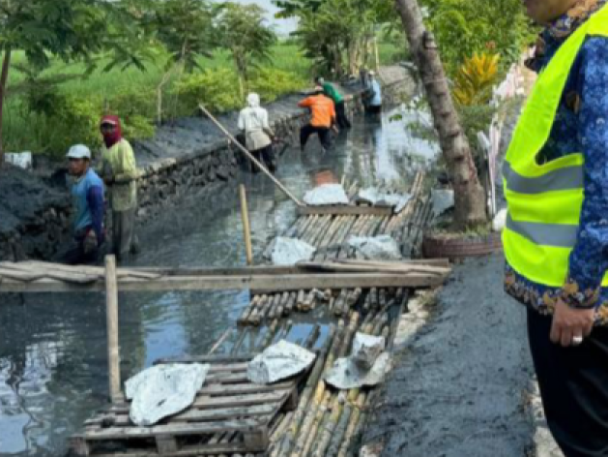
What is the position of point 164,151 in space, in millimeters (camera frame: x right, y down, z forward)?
(-2271, -1267, 13382)

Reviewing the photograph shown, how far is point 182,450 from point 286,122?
1429 cm

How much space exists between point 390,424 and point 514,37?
30.0 feet

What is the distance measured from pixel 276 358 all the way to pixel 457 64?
19.3ft

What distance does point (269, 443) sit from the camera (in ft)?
14.9

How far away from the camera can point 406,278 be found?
604 centimetres

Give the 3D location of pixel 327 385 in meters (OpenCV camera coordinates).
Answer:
(0.15, 1.00, 5.17)

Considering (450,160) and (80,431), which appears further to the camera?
(450,160)

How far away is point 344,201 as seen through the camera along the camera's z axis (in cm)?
1006

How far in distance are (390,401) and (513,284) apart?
7.43 ft

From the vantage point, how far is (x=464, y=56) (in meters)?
9.81

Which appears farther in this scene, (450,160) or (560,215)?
(450,160)

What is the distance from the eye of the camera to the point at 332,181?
13.2m

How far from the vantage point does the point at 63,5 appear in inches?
366

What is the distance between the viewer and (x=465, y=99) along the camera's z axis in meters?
9.22

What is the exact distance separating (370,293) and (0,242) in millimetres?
4592

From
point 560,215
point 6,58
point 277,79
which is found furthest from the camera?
point 277,79

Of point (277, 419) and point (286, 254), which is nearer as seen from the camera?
point (277, 419)

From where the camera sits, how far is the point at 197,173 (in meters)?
14.2

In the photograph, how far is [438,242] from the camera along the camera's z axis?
6620 millimetres

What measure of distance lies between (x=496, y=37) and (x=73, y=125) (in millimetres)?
6112

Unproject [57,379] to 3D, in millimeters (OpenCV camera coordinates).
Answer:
(-1874, 1144, 6365)

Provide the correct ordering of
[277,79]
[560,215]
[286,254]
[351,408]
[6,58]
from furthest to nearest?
1. [277,79]
2. [6,58]
3. [286,254]
4. [351,408]
5. [560,215]
